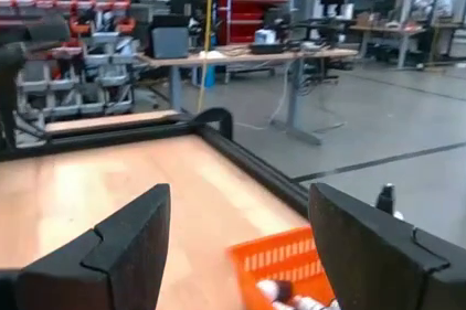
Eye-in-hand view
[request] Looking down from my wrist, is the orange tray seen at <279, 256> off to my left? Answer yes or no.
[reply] no
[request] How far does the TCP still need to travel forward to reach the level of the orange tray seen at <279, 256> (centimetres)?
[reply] About 16.1cm along the axis.
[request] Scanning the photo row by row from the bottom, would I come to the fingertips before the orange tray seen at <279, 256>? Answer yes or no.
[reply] No.
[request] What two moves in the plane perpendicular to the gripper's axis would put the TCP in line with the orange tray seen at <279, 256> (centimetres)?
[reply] It's 5.6cm right and 15.3cm down in the gripper's frame.
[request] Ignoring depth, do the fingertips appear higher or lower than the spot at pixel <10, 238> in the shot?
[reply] In the shot, the fingertips appear higher than the spot at pixel <10, 238>.
